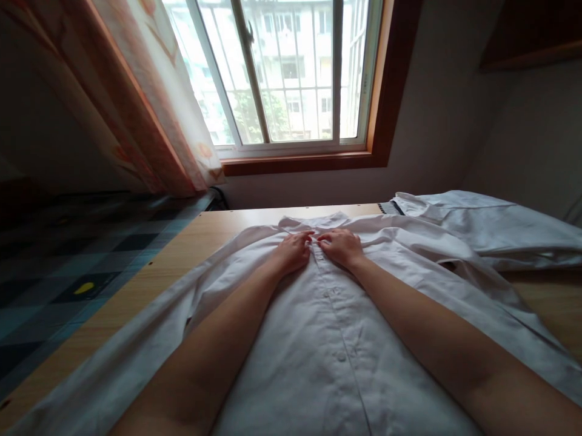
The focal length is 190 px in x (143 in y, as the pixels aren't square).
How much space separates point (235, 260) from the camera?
0.417 metres

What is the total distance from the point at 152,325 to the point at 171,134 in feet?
2.970

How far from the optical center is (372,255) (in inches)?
16.13

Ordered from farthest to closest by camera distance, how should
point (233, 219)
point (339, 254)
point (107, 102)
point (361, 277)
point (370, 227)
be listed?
point (107, 102)
point (233, 219)
point (370, 227)
point (339, 254)
point (361, 277)

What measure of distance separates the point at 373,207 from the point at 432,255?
0.994 feet

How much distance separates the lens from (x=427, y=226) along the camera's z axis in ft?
1.344

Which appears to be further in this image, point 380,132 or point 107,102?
point 380,132

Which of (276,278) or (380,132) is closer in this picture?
(276,278)

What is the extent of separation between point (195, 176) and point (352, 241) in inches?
34.54

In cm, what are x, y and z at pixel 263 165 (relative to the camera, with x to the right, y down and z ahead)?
(-14.8, -40.0, 113.3)

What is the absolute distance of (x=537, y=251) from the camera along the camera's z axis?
0.308 metres

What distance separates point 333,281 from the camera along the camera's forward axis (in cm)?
35.0

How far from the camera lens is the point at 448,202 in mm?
516

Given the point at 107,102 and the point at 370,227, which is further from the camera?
the point at 107,102

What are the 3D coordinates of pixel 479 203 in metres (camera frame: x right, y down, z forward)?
(0.551, -0.056, 0.500)

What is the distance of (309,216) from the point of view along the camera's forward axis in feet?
1.995

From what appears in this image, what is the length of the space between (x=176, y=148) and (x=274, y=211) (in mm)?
602

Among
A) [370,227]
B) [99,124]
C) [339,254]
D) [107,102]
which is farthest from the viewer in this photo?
[99,124]

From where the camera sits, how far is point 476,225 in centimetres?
41.1

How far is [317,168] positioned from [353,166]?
0.700 ft

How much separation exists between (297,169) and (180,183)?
1.952 feet

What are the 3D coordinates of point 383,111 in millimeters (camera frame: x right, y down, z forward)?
(446, -676, 880)

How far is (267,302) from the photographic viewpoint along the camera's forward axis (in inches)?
12.39
